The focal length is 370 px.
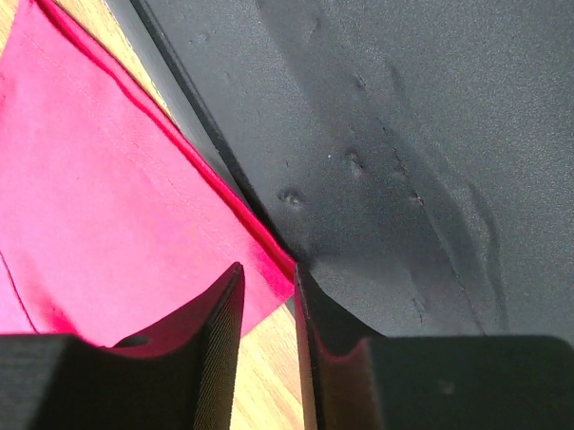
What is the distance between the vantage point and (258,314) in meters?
0.174

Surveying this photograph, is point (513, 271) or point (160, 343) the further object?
point (513, 271)

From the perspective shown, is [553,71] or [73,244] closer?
[553,71]

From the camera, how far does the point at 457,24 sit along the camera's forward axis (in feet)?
0.373

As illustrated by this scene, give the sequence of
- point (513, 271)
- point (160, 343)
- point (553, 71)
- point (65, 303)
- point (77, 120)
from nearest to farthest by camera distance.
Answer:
point (160, 343), point (553, 71), point (513, 271), point (77, 120), point (65, 303)

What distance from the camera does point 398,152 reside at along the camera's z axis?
0.132 meters

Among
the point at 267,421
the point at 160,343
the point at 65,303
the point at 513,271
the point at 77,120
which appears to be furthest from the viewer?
the point at 65,303

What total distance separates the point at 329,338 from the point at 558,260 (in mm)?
98

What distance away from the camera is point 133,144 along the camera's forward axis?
16.7cm

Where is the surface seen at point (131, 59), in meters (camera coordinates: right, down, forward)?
(-0.065, -0.065, 0.155)

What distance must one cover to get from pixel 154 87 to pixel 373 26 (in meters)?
0.091

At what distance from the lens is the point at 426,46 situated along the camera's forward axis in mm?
118

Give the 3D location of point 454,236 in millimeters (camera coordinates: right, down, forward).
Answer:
(61, 8, 134)

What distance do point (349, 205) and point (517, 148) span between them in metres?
0.058

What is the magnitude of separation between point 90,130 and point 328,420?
0.166m

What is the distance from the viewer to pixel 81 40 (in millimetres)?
159

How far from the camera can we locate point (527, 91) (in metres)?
0.113

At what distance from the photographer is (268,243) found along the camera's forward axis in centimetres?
15.9

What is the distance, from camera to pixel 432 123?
0.409 feet

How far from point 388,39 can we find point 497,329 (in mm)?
113

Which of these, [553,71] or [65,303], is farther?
[65,303]

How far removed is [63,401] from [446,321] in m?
0.141

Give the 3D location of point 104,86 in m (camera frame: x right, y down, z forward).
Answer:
(-0.080, -0.056, 0.162)
